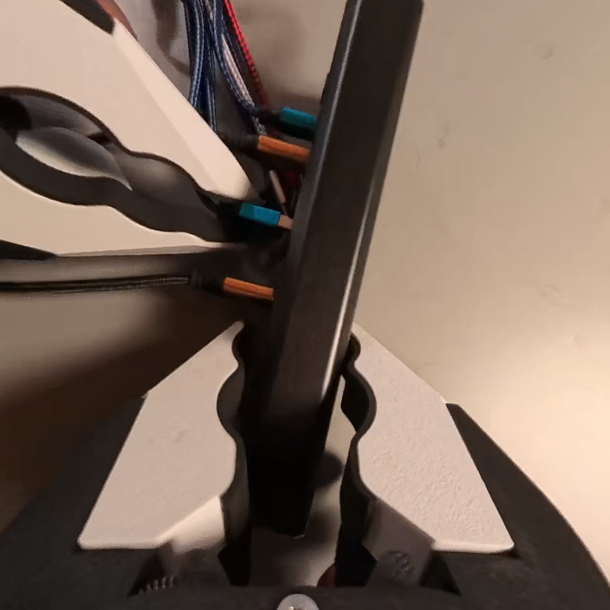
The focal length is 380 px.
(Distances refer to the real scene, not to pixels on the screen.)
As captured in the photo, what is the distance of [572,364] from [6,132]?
0.220 m

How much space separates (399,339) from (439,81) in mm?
119

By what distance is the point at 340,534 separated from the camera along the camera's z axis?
0.447 ft

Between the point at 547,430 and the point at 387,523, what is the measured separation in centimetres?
12.2

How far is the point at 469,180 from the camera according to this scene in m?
0.177

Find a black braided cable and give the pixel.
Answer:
(80,282)

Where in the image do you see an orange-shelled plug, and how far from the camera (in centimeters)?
(247,290), 13.4 centimeters

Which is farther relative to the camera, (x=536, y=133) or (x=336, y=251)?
(x=536, y=133)

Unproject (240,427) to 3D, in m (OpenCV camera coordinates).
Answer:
(-0.019, 0.037, 0.108)

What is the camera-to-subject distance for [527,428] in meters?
0.152

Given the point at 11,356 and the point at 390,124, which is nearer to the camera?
the point at 390,124

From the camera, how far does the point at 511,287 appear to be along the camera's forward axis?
16.6cm

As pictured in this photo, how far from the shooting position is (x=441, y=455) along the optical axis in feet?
0.253

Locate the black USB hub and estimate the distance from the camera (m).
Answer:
(341, 220), 0.114 m

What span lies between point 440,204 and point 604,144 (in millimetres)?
79

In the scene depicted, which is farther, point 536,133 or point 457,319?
point 536,133

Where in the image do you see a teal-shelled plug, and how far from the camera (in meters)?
(260, 216), 0.136 meters

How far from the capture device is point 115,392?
0.493 feet

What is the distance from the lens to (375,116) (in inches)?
4.72

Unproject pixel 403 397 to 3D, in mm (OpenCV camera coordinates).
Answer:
(25, 24, 95)

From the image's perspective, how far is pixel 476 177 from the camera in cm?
17.8
